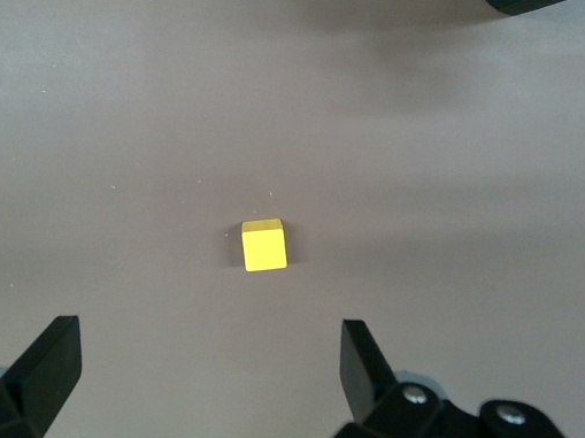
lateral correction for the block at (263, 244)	right
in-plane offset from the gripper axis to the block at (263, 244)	right 37 millimetres, down 71 millimetres
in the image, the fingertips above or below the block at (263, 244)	below
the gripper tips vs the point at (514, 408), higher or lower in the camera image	higher
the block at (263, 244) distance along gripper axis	355 millimetres
